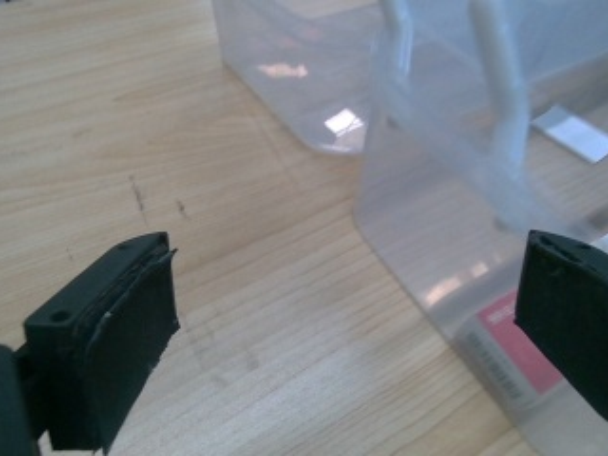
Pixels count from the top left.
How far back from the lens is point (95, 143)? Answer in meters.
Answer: 0.270 m
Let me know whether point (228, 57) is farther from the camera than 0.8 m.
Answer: No
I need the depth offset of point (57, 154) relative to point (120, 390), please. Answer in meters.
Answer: 0.191 m
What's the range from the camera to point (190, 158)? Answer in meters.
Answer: 0.266 m
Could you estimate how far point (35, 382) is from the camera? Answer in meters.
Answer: 0.061 m
